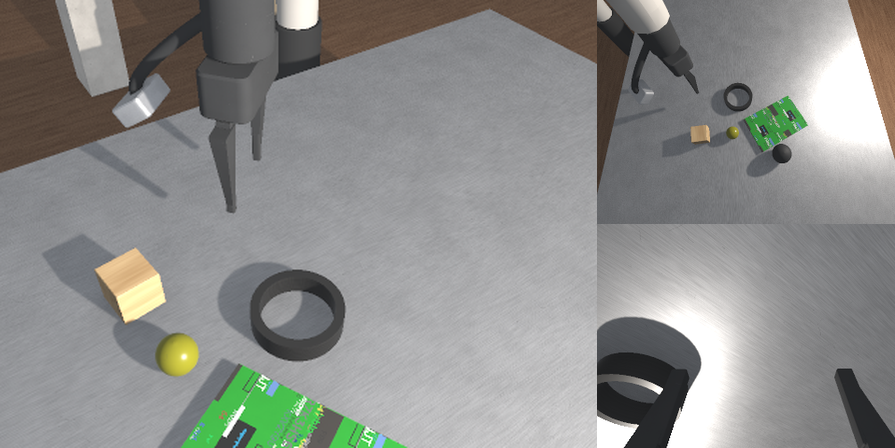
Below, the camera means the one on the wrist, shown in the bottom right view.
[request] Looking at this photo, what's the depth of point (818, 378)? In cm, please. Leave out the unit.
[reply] 21.8
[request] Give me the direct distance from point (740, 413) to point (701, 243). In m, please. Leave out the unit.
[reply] 0.210
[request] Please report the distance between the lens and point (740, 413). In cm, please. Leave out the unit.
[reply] 27.4
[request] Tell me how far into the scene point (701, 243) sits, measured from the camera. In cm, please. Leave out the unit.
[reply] 13.0
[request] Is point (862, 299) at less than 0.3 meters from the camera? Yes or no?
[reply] Yes.
